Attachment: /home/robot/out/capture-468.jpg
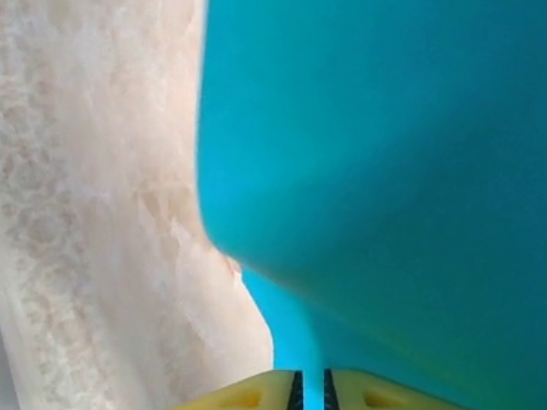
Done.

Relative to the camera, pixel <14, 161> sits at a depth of 0.308 m.
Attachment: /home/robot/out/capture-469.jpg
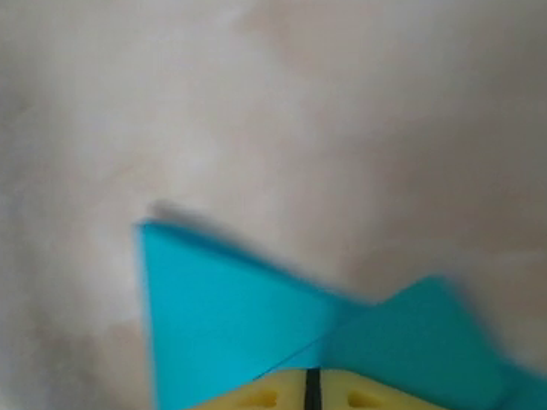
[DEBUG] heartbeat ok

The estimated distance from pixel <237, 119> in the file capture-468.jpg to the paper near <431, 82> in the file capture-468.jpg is 0.044 m.
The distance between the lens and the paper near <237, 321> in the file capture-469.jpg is 0.109 m.
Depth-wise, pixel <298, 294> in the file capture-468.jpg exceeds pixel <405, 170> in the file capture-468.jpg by 0.027 m.
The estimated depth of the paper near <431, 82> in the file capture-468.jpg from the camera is 0.066 m.
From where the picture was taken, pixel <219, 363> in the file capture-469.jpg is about 0.117 m away.
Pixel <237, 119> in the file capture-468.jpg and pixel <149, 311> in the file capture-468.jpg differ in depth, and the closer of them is pixel <237, 119> in the file capture-468.jpg.
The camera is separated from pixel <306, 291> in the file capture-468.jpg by 0.097 m.
